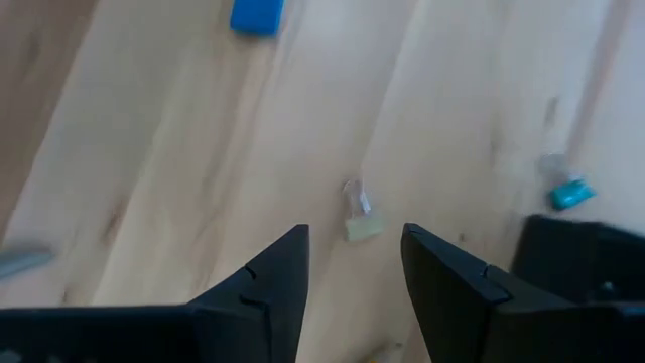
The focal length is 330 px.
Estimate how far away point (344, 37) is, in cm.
14.9
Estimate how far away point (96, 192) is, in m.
0.14
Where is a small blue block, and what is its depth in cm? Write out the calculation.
Pixel: (247, 21)
Edge pixels: (231, 18), (279, 18)
Apparent span = 279 - 231 = 48 px
Real span ≈ 2.1 cm
Distance from the camera = focal length * real span / apparent span = 330 * 2.1 / 48 = 14.4 cm
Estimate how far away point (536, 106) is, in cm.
15.1
